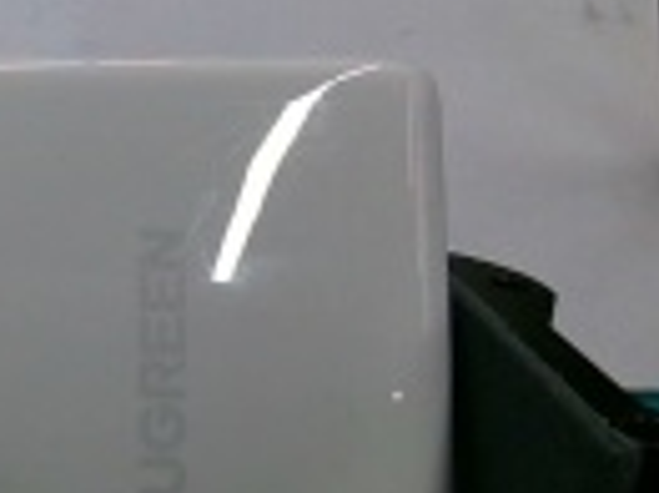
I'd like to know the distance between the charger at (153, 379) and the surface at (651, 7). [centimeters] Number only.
45.9
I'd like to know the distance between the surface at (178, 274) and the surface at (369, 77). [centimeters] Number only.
2.0
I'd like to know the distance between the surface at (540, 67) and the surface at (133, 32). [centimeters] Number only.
16.1
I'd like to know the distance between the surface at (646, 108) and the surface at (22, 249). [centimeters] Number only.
40.9
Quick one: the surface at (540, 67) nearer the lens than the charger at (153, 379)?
nope
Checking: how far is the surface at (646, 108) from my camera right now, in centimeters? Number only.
46.3
